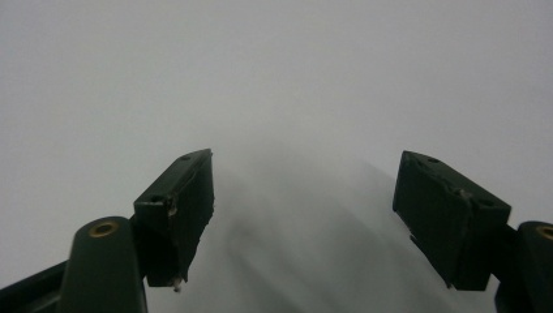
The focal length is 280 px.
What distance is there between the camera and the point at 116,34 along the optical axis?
0.199 metres

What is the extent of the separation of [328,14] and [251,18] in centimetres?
5.8

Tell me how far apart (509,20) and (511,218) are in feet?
0.577

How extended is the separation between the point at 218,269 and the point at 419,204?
0.243 feet

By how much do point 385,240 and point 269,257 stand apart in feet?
0.154

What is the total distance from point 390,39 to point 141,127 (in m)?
0.171

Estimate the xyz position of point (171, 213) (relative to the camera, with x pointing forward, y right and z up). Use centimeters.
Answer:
(6.5, -2.4, -1.3)

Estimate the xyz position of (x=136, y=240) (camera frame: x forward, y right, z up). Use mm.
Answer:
(62, -30, -18)

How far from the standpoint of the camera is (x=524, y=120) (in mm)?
152

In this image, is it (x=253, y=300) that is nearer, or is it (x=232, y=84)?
(x=253, y=300)

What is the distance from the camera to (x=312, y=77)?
0.564ft

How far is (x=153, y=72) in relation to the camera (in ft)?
0.571

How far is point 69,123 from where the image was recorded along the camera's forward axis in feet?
0.491

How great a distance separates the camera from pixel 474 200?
66 mm

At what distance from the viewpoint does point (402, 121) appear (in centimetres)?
15.1

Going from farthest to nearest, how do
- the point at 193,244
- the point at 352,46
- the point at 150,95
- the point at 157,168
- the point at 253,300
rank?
the point at 352,46
the point at 150,95
the point at 157,168
the point at 253,300
the point at 193,244

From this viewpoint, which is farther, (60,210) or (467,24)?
(467,24)

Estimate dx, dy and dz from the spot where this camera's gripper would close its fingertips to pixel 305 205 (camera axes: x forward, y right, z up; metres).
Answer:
(0.010, 0.004, -0.013)

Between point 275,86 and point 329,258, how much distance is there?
0.101 metres

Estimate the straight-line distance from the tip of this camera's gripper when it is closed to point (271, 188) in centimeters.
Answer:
1.9

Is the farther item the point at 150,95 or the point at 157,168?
the point at 150,95

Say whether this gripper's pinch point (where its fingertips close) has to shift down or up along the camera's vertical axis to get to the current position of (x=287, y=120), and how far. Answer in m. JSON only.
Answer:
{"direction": "up", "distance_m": 0.028}

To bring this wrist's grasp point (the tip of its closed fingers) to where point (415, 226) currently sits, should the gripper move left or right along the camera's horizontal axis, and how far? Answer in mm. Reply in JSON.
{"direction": "right", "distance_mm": 34}

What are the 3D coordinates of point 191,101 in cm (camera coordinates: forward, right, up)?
(15.9, -4.7, 3.2)

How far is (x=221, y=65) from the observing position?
17.8cm

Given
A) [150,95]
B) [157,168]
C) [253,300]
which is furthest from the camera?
[150,95]

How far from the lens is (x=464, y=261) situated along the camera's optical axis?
6.8 cm
